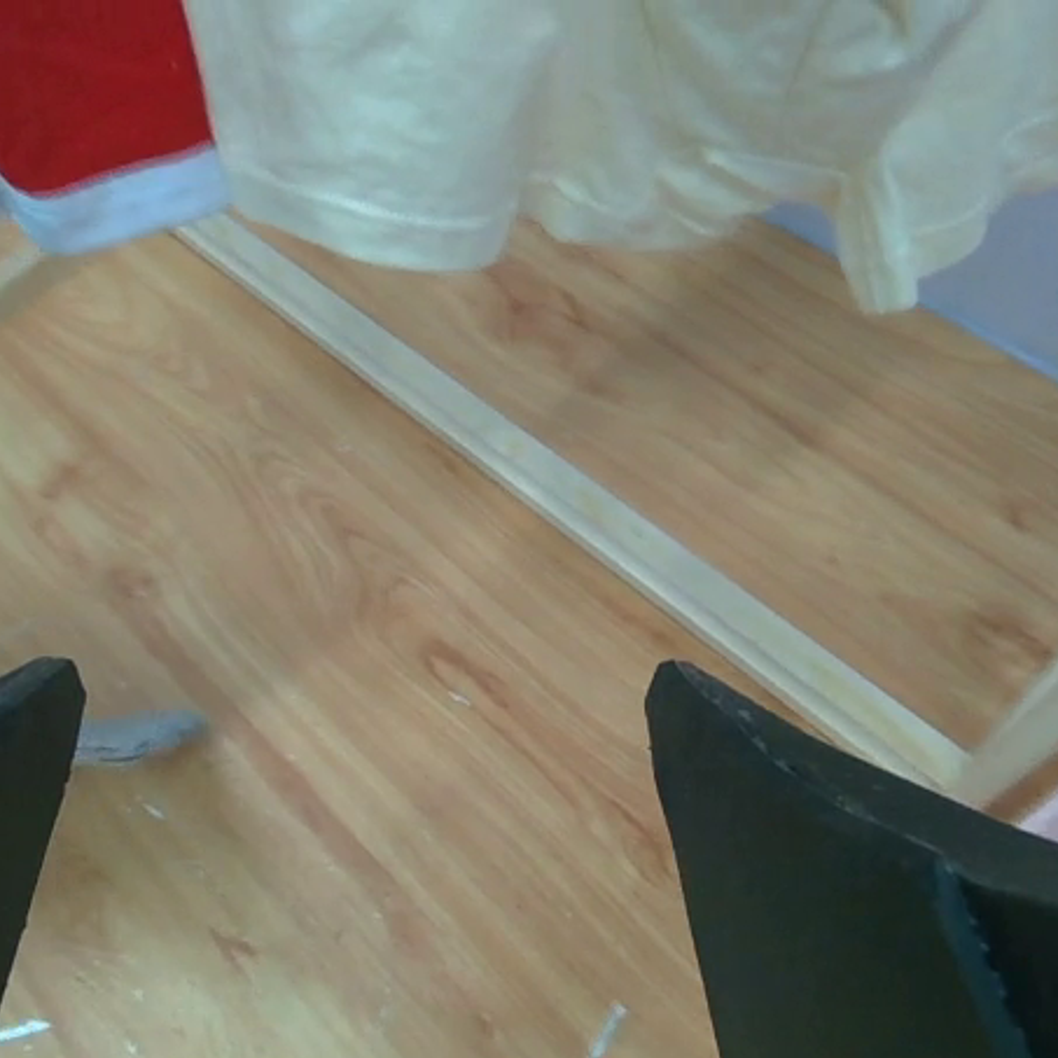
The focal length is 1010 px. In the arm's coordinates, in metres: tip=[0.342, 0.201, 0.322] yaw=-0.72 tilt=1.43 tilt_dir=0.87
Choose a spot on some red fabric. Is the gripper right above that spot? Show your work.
Red fabric: pixel (71, 71)
Where the gripper would land: (465, 1006)
Gap right in the image ≈ -0.086 m
Gap up in the image ≈ 0.192 m
Image right, in the arm's axes = (cos(yaw), sin(yaw)) = (cos(-0.72), sin(-0.72)) = (0.752, -0.659)
Image up, in the arm's axes = (-sin(yaw), cos(yaw)) = (0.659, 0.752)
Move = gap right × image right + gap up × image up = -0.086 × (0.752, -0.659) + 0.192 × (0.659, 0.752) = (0.062, 0.201) m
New position = tip + move = (0.342, 0.201) + (0.062, 0.201) = (0.404, 0.402) m
Length of the move = √(0.062² + 0.201²) = 0.210 m
Lined up (within 0.02 m)? 0.210 ≥ 0.02, so no
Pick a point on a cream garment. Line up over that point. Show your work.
Cream garment: pixel (428, 117)
Where the gripper would land: (465, 1006)
Gap right in the image ≈ 0.010 m (as if seen from straight overhead; perspective puts the point's pixel left of the landing spot)
Gap up in the image ≈ 0.169 m
Image right, in the arm's axes = (cos(yaw), sin(yaw)) = (cos(-0.72), sin(-0.72)) = (0.752, -0.659)
Image up, in the arm's axes = (-sin(yaw), cos(yaw)) = (0.659, 0.752)
Move = gap right × image right + gap up × image up = 0.010 × (0.752, -0.659) + 0.169 × (0.659, 0.752) = (0.119, 0.120) m
New position = tip + move = (0.342, 0.201) + (0.119, 0.120) = (0.461, 0.321) m
Length of the move = √(0.119² + 0.120²) = 0.169 m
Lined up before moving (within 0.02 m)? 0.169 ≥ 0.02, so no
